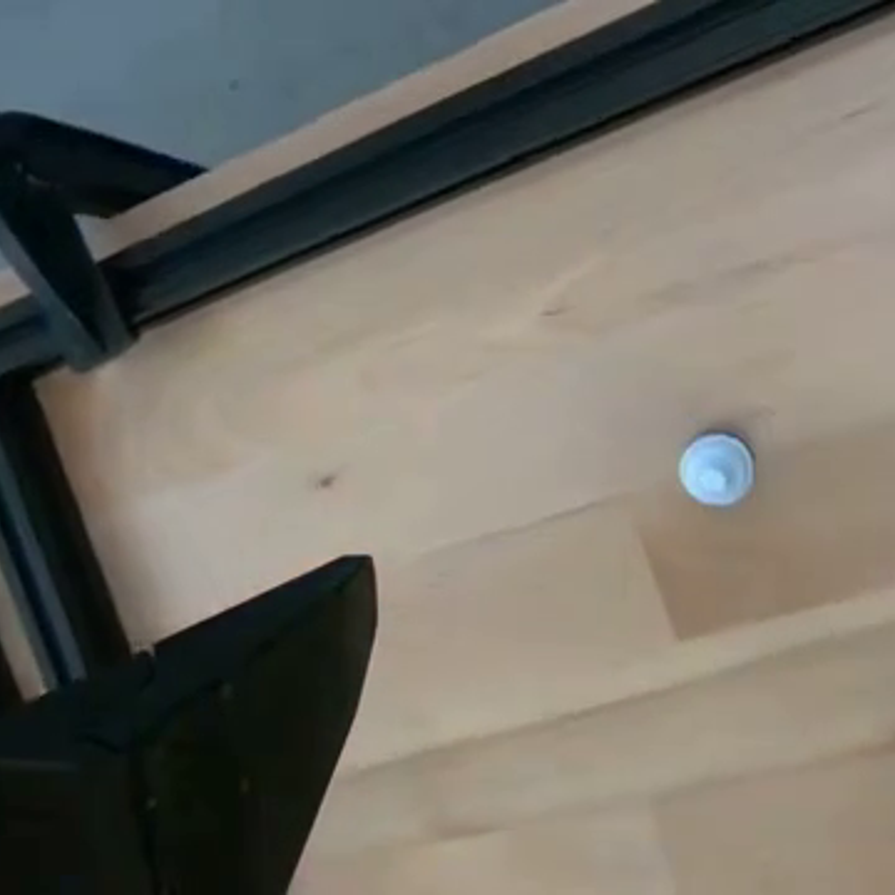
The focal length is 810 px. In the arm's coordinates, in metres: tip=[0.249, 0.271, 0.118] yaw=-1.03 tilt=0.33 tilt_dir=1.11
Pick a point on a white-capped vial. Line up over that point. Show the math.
White-capped vial: at (714, 468)
Spot straight below the gripper: (680, 488)
Gap right in the image ≈ 0.010 m
Gap up in the image ≈ 0.008 m
Image right, in the arm's axes = (cos(yaw), sin(yaw)) = (cos(-1.03), sin(-1.03)) = (0.515, -0.857)
Image up, in the arm's axes = (-sin(yaw), cos(yaw)) = (0.857, 0.515)
Move = gap right · image right + gap up · image up = 0.010 · (0.515, -0.857) + 0.008 · (0.857, 0.515) = (0.012, -0.004) m
Target = tip + move = (0.249, 0.271) + (0.012, -0.004) = (0.261, 0.267) m
Distance to move = √(0.012² + (-0.004)²) = 0.013 m
Already lined up (within 0.02 m)? 0.013 < 0.02, so yes
